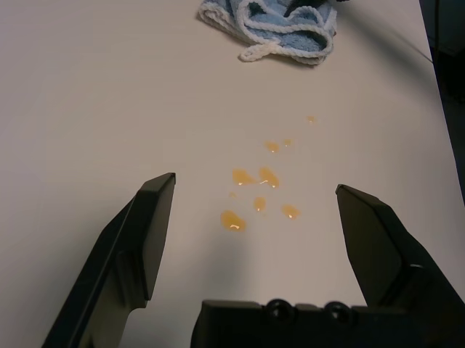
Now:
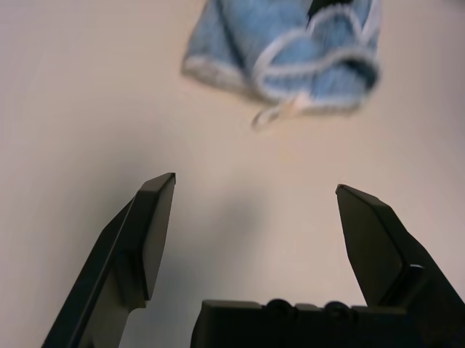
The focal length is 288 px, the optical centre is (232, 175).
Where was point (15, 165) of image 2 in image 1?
out of view
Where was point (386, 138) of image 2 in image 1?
hidden
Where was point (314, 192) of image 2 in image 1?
[326, 280]
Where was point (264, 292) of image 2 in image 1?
out of view
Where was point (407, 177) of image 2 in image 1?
hidden
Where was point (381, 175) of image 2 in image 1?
hidden
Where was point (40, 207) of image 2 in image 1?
out of view
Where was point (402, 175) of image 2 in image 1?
hidden
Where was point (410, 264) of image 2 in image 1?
on the gripper
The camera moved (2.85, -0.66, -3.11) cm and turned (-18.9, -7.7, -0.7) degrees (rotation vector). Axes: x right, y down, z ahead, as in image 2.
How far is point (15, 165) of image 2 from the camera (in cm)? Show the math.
Same point in image 1: out of view, so can't triangulate
Depth by eye ≈ 22.1 cm
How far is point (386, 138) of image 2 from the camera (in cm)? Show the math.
Same point in image 1: hidden, so can't triangulate
Depth by eye ≈ 27.0 cm
